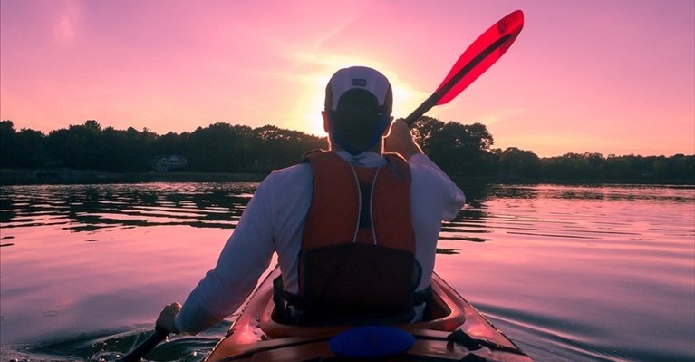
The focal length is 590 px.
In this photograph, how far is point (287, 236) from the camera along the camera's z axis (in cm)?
237

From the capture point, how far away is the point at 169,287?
738cm

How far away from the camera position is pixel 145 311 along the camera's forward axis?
20.5 feet

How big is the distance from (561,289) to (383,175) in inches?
230

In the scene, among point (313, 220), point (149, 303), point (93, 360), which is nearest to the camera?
point (313, 220)

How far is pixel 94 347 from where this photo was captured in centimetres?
501

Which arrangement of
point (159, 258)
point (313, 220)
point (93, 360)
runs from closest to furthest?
point (313, 220) < point (93, 360) < point (159, 258)

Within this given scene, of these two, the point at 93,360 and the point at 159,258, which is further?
the point at 159,258

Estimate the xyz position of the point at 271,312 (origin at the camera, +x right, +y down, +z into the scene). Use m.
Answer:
(-0.38, 0.65, 2.95)

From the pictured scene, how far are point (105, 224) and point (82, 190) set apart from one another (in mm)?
17794

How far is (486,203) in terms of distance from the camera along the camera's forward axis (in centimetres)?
2391

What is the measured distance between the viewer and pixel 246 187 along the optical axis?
37.6 m

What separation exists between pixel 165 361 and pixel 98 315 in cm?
193

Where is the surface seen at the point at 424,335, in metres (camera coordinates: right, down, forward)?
(0.29, 0.58, 2.24)

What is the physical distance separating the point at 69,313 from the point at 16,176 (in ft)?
220

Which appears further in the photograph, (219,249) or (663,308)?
(219,249)

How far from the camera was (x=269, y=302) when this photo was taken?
330cm

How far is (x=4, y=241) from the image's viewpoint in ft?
35.6

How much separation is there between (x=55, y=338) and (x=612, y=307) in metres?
5.75

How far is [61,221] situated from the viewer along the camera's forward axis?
14250mm

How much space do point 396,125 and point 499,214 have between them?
15928 mm

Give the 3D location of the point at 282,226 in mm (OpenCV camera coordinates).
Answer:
(-258, 179, 2344)

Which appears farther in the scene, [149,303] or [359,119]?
[149,303]
